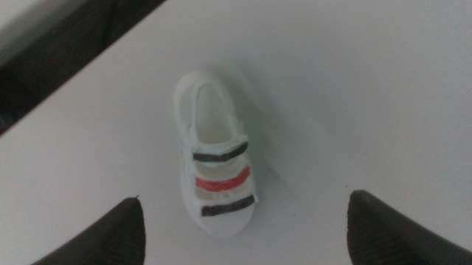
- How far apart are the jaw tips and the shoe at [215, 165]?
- 0.138 m.
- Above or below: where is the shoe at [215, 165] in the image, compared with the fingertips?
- Above.
